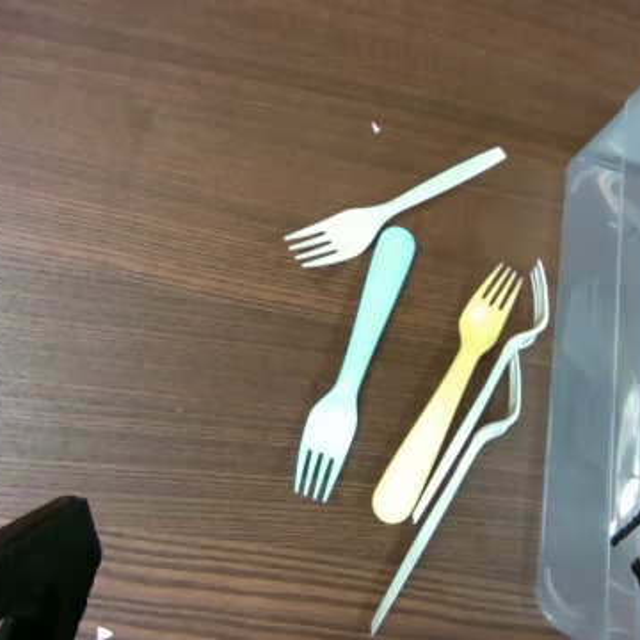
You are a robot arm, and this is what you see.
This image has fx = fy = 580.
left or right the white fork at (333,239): left
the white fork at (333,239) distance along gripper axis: 24.3 centimeters
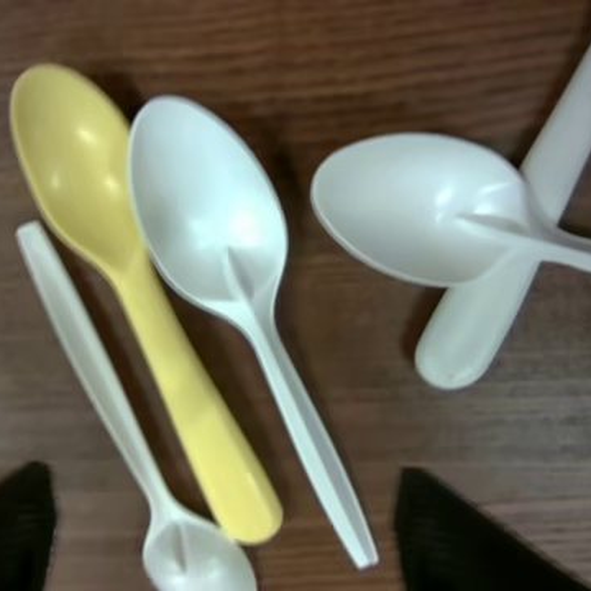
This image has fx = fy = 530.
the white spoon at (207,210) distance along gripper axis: 6.8 centimeters
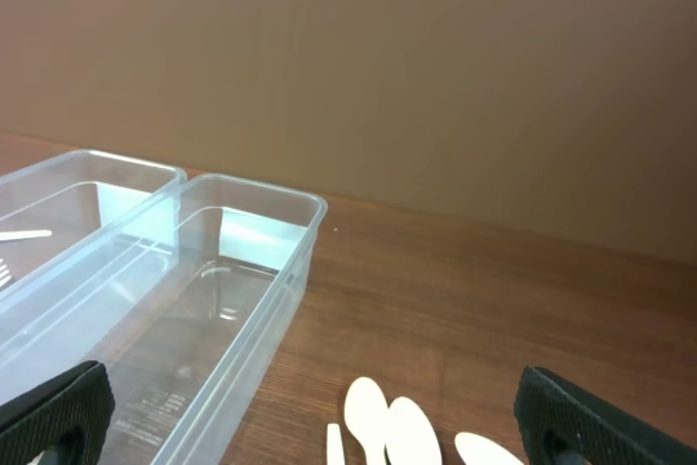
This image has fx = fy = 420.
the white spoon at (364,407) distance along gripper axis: 15.2 centimeters
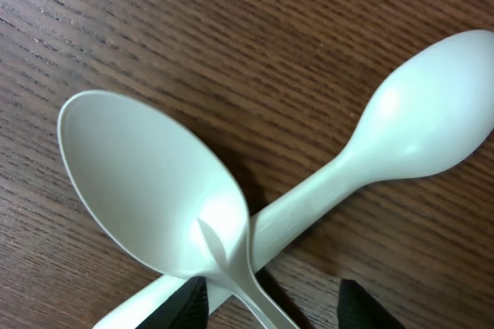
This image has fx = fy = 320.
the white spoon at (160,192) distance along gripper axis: 1.1 centimeters
